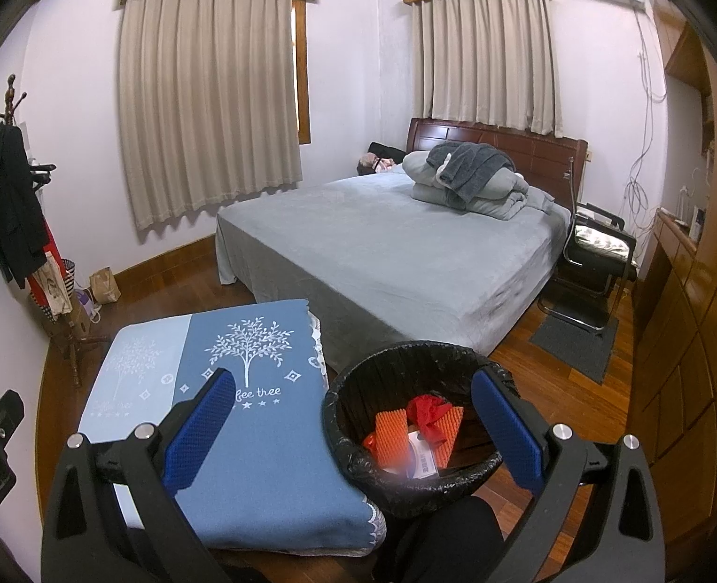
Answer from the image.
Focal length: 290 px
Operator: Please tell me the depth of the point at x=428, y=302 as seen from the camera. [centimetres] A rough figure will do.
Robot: 81 cm.
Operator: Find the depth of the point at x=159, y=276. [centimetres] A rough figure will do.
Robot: That's 196 cm.
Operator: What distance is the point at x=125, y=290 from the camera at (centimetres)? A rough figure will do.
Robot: Its depth is about 180 cm.
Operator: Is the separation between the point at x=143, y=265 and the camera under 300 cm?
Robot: yes
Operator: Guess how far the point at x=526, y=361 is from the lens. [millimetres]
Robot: Looks like 1171 mm.
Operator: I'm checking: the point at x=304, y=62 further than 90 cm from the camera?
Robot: yes
